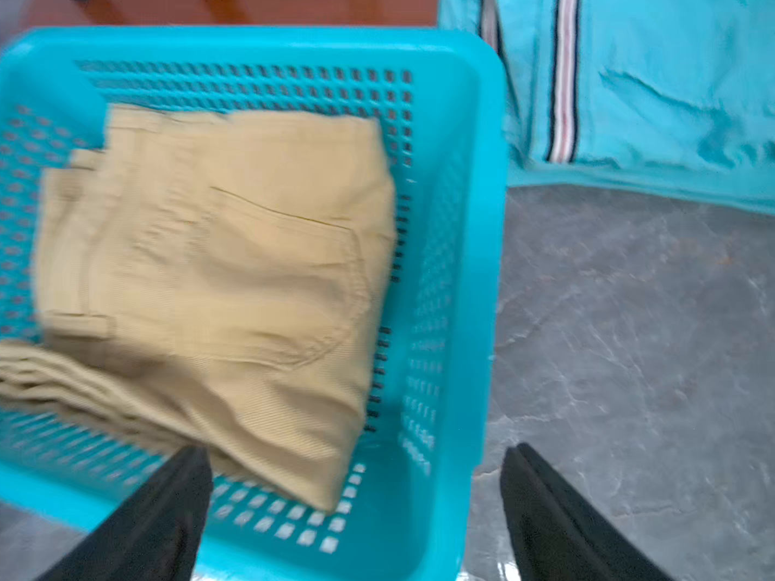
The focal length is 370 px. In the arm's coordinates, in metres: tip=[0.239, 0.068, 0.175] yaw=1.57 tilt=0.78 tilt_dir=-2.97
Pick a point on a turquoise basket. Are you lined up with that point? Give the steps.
Turquoise basket: at (222, 41)
Where the gripper would land if lowered vertically: (388, 420)
Offset right in the picture ~ -0.086 m
Offset up in the picture ~ 0.202 m
Picture right, in the arm's axes = (cos(yaw), sin(yaw)) = (cos(1.57), sin(1.57)) = (0.001, 1.000)
Picture up, in the arm's axes = (-sin(yaw), cos(yaw)) = (-1.000, 0.001)
Move = offset right * picture right + offset up * picture up = -0.086 * (0.001, 1.000) + 0.202 * (-1.000, 0.001) = (-0.202, -0.086) m
Target = tip + move = (0.239, 0.068) + (-0.202, -0.086) = (0.037, -0.018) m
Length of the move = sqrt((-0.202)**2 + (-0.086)**2) = 0.220 m
Lined up (within 0.02 m)? 0.220 >= 0.02, so no
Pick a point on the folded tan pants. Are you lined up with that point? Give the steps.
Folded tan pants: at (222, 259)
Where the gripper would land if lowered vertically: (388, 420)
Offset right in the picture ~ -0.106 m
Offset up in the picture ~ 0.096 m
Picture right, in the arm's axes = (cos(yaw), sin(yaw)) = (cos(1.57), sin(1.57)) = (0.001, 1.000)
Picture up, in the arm's axes = (-sin(yaw), cos(yaw)) = (-1.000, 0.001)
Move = offset right * picture right + offset up * picture up = -0.106 * (0.001, 1.000) + 0.096 * (-1.000, 0.001) = (-0.096, -0.106) m
Target = tip + move = (0.239, 0.068) + (-0.096, -0.106) = (0.143, -0.038) m
Length of the move = sqrt((-0.096)**2 + (-0.106)**2) = 0.143 m
Lined up (within 0.02 m)? 0.143 >= 0.02, so no
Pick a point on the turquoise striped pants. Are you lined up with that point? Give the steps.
Turquoise striped pants: at (702, 83)
Where the gripper would land if lowered vertically: (388, 420)
Offset right in the picture ~ 0.220 m
Offset up in the picture ~ 0.205 m
Picture right, in the arm's axes = (cos(yaw), sin(yaw)) = (cos(1.57), sin(1.57)) = (0.001, 1.000)
Picture up, in the arm's axes = (-sin(yaw), cos(yaw)) = (-1.000, 0.001)
Move = offset right * picture right + offset up * picture up = 0.220 * (0.001, 1.000) + 0.205 * (-1.000, 0.001) = (-0.205, 0.220) m
Target = tip + move = (0.239, 0.068) + (-0.205, 0.220) = (0.034, 0.288) m
Length of the move = sqrt((-0.205)**2 + 0.220**2) = 0.301 m
Lined up (within 0.02 m)? 0.301 >= 0.02, so no
